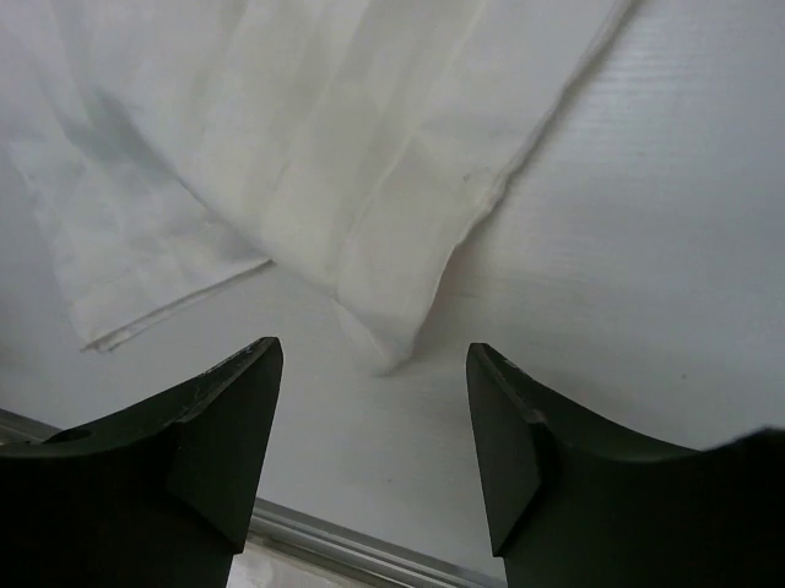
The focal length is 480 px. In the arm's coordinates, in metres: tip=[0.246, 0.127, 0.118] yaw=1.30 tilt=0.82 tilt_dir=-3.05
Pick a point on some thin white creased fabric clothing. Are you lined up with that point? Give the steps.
Thin white creased fabric clothing: at (350, 131)
Going straight down, the gripper lands at: (455, 306)
Error right in the picture ≈ -0.056 m
Error up in the picture ≈ 0.089 m
Picture right, in the arm's axes = (cos(yaw), sin(yaw)) = (cos(1.30), sin(1.30)) = (0.267, 0.964)
Picture up, in the arm's axes = (-sin(yaw), cos(yaw)) = (-0.964, 0.267)
Move = error right × picture right + error up × picture up = -0.056 × (0.267, 0.964) + 0.089 × (-0.964, 0.267) = (-0.101, -0.030) m
Goal = tip + move = (0.246, 0.127) + (-0.101, -0.030) = (0.145, 0.097) m
Length of the move = √((-0.101)² + (-0.030)²) = 0.105 m
Lined up (within 0.02 m)? 0.105 ≥ 0.02, so no
